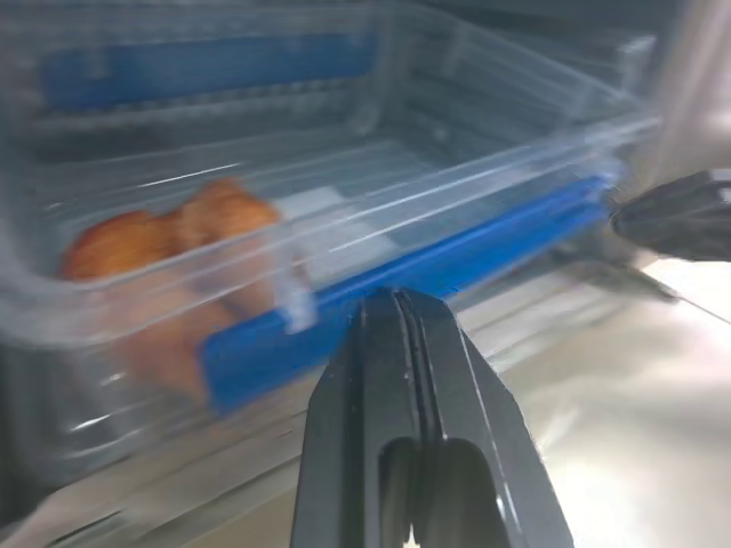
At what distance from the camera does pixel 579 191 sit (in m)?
0.165

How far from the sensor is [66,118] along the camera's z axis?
256 millimetres

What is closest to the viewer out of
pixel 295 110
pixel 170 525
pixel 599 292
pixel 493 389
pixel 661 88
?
pixel 493 389

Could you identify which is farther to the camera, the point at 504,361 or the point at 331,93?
the point at 331,93

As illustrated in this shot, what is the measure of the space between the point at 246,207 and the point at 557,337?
15.6cm

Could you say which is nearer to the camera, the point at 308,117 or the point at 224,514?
the point at 224,514

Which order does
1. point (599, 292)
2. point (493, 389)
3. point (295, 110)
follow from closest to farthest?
point (493, 389) → point (599, 292) → point (295, 110)

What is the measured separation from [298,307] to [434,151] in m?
0.266

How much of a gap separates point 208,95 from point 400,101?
13.7 centimetres

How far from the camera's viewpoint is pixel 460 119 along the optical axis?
30.2cm

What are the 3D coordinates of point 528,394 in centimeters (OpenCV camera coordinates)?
(6.7, 5.0, 18.6)

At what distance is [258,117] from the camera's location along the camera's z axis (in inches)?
12.06

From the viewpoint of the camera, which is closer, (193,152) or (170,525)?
(170,525)

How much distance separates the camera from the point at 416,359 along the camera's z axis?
0.071m

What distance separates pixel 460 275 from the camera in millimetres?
127

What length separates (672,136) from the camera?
0.187 m

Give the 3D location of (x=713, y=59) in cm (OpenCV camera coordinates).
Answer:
(13.3, -8.2, 17.0)

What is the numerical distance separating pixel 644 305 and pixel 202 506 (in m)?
0.228

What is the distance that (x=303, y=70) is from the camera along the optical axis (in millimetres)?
301

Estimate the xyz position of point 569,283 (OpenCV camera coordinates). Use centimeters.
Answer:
(10.6, 0.4, 23.3)

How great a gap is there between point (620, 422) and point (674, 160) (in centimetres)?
11.6

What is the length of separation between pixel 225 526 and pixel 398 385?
0.093 meters

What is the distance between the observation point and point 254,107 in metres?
0.302
